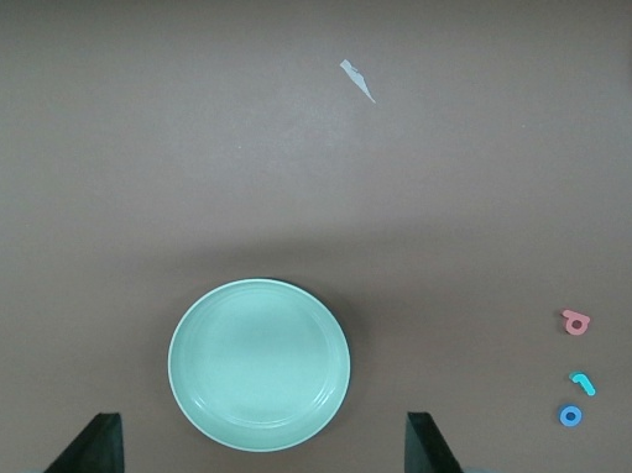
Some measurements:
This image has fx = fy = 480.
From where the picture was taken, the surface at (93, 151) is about 510 millimeters away.
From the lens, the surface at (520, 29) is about 510 millimeters away.
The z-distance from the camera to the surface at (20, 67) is 497 millimeters.
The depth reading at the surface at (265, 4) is 498 millimeters.
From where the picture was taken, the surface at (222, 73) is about 505 millimeters away.
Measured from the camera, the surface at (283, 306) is 530 millimeters away.
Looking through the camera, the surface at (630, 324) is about 551 millimeters away.
